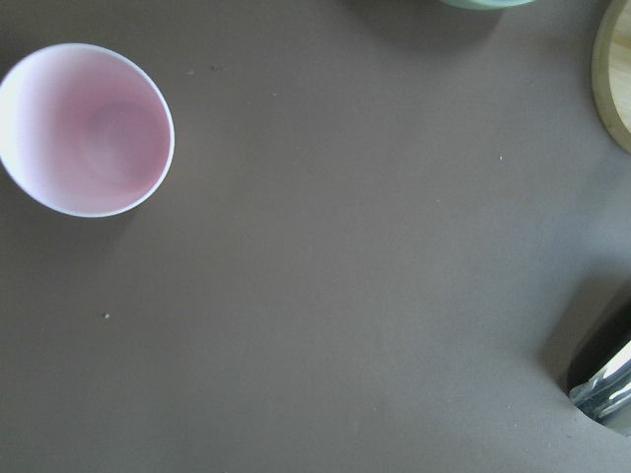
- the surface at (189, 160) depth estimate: 29 cm
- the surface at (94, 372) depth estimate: 30 cm
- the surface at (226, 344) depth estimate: 32 cm
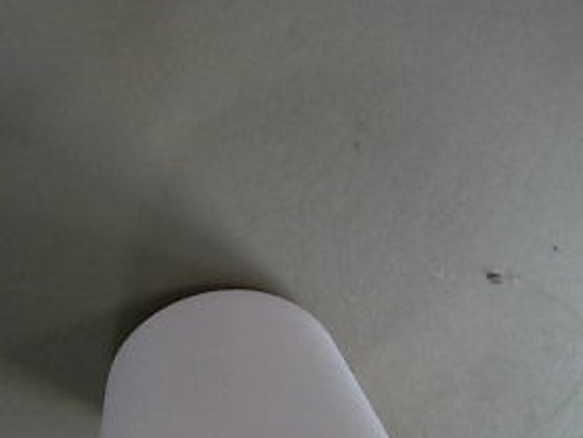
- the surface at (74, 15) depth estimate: 18 cm
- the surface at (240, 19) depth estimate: 19 cm
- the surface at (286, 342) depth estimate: 21 cm
